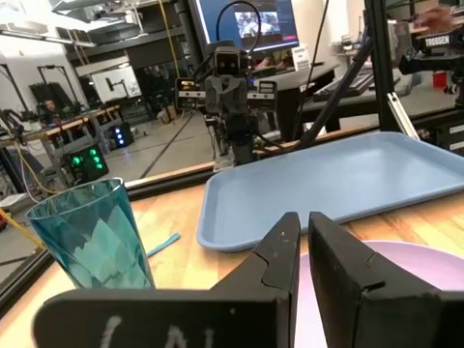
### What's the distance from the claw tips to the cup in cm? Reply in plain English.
About 25.6 cm from the cup.

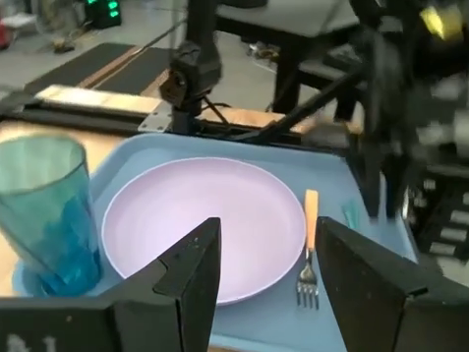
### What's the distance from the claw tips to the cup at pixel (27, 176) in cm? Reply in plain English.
About 28.3 cm from the cup at pixel (27, 176).

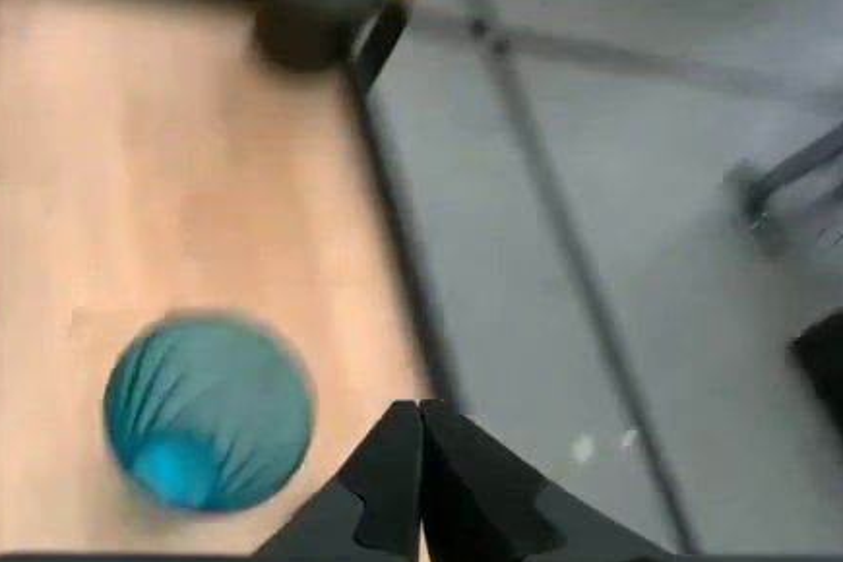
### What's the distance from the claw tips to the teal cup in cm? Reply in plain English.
About 17.2 cm from the teal cup.

